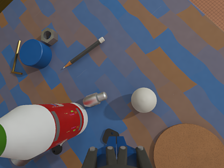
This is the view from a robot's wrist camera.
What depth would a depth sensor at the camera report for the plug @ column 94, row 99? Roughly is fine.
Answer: about 0.22 m
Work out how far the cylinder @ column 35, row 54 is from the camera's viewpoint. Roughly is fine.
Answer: about 0.24 m
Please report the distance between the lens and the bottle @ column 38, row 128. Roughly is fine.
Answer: about 0.13 m
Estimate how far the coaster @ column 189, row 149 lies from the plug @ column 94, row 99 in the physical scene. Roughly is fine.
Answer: about 0.15 m
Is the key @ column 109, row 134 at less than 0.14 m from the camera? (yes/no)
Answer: no
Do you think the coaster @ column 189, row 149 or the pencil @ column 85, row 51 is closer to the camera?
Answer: the coaster
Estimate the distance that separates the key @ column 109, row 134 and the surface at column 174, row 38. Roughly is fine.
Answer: about 0.18 m
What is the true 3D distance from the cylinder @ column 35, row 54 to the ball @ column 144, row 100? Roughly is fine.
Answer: about 0.19 m
